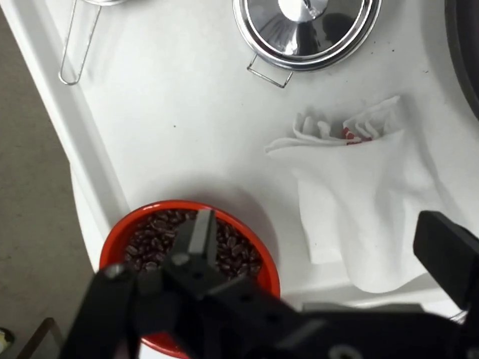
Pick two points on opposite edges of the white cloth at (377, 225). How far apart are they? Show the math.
Actual size ≈ 13.9 cm
Endpoints: (341, 139), (402, 285)
Size in pixels = √((402 - 341)² + (285 - 139)²) = 158 px
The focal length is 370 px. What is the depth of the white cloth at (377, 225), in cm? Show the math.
Distance from the camera = focal length × actual size / size in pixels = 370 × 13.9 / 158 = 32.6 cm
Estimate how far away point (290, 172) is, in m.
0.338
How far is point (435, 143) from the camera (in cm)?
31.1
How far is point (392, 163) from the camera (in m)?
0.306
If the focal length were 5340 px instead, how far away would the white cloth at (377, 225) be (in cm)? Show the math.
Distance from the camera = focal length × actual size / size in pixels = 5340 × 13.9 / 158 = 469.8 cm
